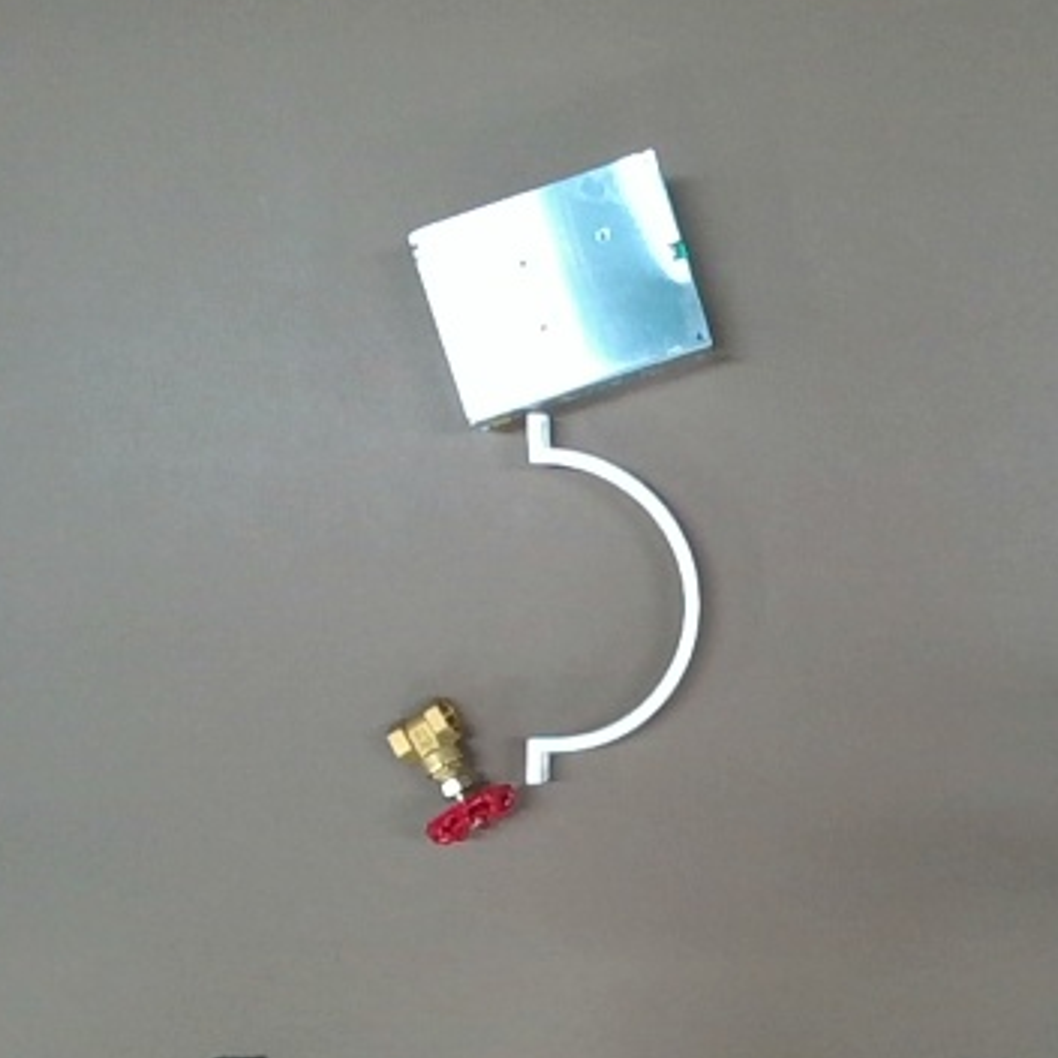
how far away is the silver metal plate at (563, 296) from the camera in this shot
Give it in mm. Looks like 580 mm.
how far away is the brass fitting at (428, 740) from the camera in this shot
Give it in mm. Looks like 633 mm.
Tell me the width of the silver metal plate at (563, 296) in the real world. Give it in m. 0.128 m
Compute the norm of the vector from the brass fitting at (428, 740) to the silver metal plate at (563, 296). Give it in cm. Just about 24.4 cm.
